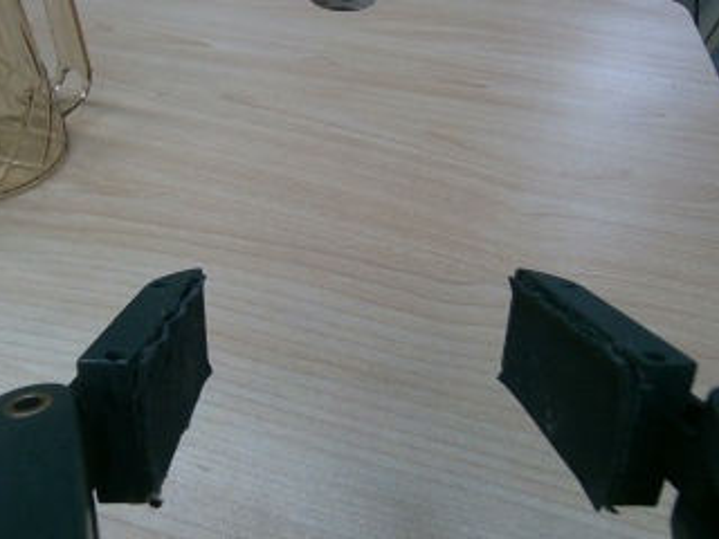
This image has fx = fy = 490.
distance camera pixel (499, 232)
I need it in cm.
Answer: Around 21.6 centimetres
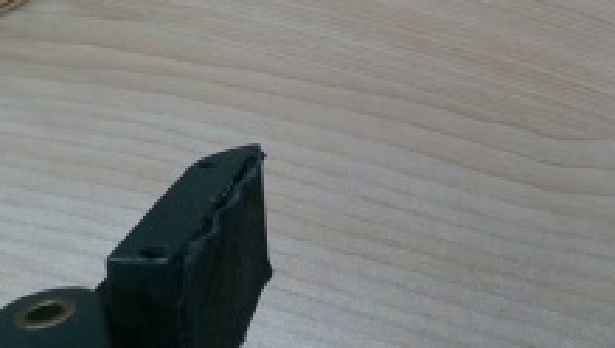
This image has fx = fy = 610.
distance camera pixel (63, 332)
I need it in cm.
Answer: Around 6.7 centimetres
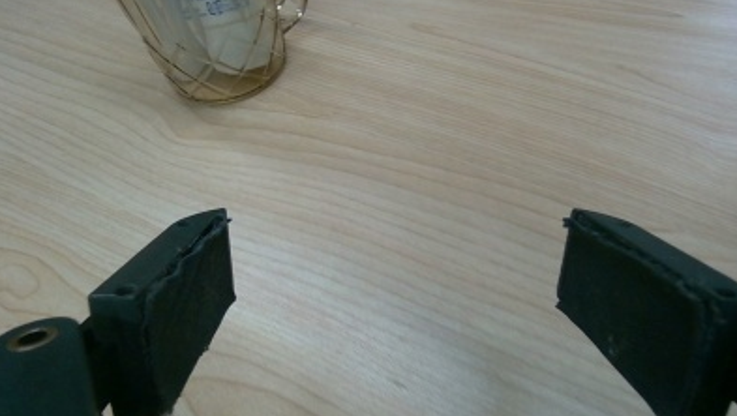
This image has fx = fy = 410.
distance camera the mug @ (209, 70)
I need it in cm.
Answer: Around 19.9 centimetres
